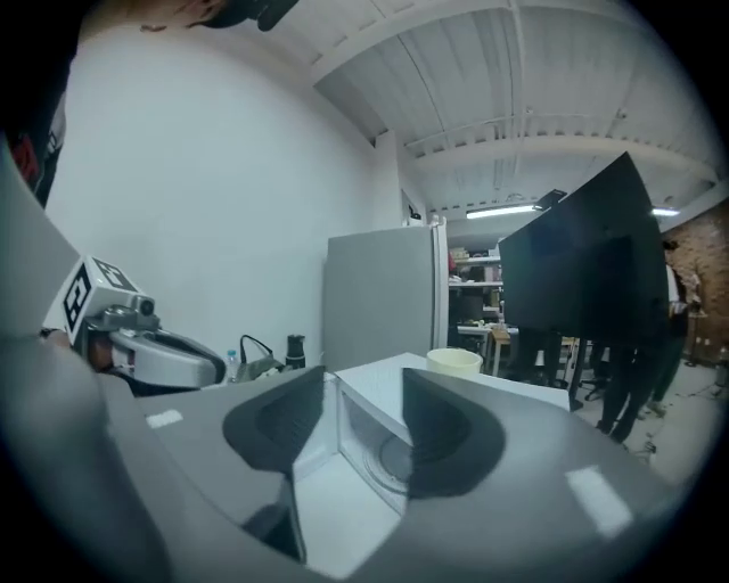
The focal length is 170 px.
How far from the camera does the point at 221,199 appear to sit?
52.7 centimetres

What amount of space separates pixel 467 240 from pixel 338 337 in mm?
3724

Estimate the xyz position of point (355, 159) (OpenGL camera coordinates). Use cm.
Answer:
(-5.8, 109.2, -127.5)

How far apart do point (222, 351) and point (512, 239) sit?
1897 millimetres

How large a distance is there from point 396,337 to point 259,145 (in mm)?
1120

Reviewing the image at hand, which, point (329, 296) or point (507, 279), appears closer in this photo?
point (329, 296)

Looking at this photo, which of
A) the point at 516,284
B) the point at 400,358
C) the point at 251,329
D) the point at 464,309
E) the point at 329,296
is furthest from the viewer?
the point at 464,309

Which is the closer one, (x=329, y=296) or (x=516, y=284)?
(x=329, y=296)

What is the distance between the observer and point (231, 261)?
1.896 feet

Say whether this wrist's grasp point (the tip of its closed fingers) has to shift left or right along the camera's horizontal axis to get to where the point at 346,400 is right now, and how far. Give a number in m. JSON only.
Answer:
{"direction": "left", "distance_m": 0.032}

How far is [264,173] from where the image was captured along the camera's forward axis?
0.67 meters

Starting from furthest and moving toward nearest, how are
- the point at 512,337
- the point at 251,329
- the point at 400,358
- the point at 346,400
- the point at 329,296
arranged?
the point at 512,337 > the point at 329,296 > the point at 251,329 > the point at 400,358 > the point at 346,400

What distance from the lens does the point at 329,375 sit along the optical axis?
1.256 ft

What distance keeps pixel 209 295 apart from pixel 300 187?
0.71 metres

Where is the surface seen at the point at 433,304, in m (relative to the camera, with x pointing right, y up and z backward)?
(0.276, -0.067, -0.642)

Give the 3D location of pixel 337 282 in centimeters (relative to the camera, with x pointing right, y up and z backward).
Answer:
(-12.0, 2.2, -81.8)

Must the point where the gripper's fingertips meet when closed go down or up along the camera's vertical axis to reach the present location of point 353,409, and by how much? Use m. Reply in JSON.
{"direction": "down", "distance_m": 0.265}

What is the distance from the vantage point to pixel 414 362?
1.518 ft

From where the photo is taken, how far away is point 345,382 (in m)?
0.35

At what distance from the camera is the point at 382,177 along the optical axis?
1.46m

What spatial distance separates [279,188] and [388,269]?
672 millimetres

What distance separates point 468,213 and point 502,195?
0.87 meters

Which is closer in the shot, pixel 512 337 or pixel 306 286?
pixel 306 286

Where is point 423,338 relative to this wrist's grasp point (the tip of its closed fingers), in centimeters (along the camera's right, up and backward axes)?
(24.7, -15.1, -54.2)

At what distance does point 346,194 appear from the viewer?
3.838 ft

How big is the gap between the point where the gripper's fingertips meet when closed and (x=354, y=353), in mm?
703

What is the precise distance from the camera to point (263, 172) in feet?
2.19
